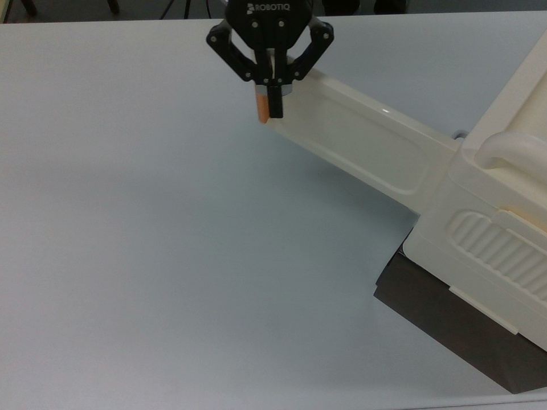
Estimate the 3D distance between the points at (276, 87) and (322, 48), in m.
0.063
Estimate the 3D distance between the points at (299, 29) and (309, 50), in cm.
2.2
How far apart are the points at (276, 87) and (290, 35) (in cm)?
5.6
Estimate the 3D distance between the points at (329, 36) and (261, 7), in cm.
7.0
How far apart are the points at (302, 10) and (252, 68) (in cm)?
7.8
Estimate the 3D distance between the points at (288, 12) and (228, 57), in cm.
7.5
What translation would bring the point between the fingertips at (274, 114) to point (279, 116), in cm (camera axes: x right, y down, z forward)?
0.6, 0.4, -1.0
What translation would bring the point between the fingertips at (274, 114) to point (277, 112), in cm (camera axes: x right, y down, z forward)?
0.4, 0.1, -1.3
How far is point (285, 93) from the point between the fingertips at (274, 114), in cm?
3.1
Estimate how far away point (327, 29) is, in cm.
49.6
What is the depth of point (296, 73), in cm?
51.4
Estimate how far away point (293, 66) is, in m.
0.521
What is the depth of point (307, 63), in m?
0.509
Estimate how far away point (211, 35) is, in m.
0.496
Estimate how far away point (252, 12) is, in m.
0.484
